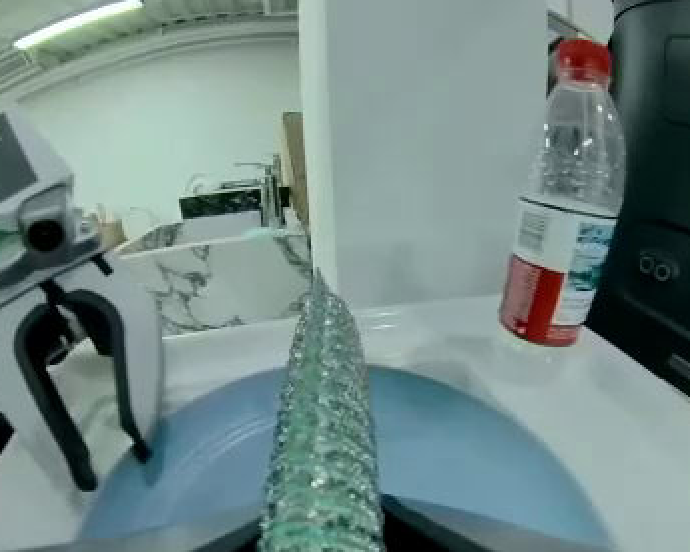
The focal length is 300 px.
What is the depth value of the blue plate @ (477, 455) (mm)? Just the number. Answer: 148
I want to know how far the red label @ (533, 295) is from the camera. In mm, please. Just the number. Answer: 179
Say which is nearer to the lens: point (349, 297) or point (599, 184). Answer: point (599, 184)
What's the depth to point (156, 164) (mm)? Just the number. Answer: 3269
If you stretched a string from the blue plate @ (477, 455) straight to the red label @ (533, 295), how long would it be (mm)? Just the number. Answer: 108
Estimate how far from the lens point (126, 102) is. In mm, please. Just the number. Answer: 2970
